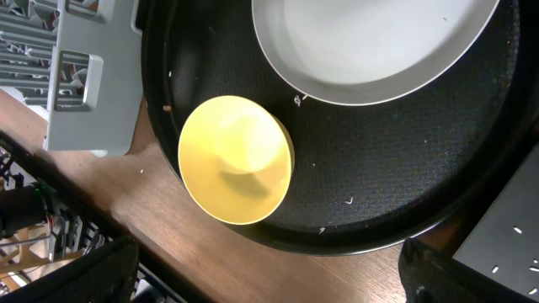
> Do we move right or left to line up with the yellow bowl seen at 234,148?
left
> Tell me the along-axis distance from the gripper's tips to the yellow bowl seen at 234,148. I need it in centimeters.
20.2 cm
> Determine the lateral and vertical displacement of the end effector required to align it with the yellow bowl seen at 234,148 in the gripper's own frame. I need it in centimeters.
3.7 cm left, then 5.1 cm down
